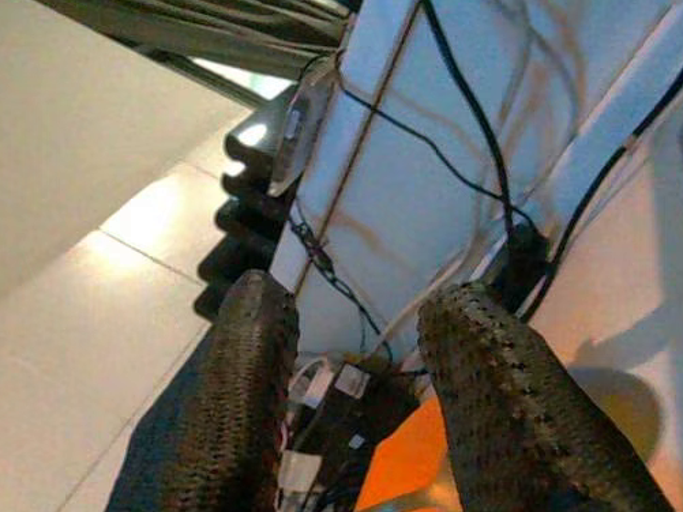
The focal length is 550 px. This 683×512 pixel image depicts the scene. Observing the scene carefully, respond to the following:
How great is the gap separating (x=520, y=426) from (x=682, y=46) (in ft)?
1.24

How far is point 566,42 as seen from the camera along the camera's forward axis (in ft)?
1.27

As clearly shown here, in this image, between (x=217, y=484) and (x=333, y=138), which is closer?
(x=217, y=484)

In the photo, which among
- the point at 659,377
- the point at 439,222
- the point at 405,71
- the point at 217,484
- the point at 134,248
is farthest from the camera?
the point at 134,248

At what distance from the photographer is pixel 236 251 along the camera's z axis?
77.5 cm

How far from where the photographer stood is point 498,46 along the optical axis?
40.3cm

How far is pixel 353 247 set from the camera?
574 millimetres

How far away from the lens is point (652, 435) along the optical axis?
215 mm

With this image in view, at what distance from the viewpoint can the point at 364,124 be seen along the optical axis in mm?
470

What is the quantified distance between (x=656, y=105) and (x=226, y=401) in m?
0.40

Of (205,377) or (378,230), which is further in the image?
(378,230)

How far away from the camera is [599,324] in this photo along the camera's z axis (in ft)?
1.00

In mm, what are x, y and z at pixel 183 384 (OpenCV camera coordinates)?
(-21, 17, 69)

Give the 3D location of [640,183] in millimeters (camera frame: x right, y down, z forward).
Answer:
(186, -46, 340)

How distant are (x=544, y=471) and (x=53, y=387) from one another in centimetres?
89.1

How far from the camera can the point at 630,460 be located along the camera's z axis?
0.06 metres

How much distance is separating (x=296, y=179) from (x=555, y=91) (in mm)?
239

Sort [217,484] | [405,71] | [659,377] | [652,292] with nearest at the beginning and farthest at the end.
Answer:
[217,484], [659,377], [652,292], [405,71]

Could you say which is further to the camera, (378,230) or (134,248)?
(134,248)

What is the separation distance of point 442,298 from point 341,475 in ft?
1.85

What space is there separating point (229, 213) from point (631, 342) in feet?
1.75

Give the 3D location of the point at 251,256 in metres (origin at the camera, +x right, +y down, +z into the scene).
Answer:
(-0.132, 0.001, 0.781)

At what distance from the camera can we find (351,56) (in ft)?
1.42
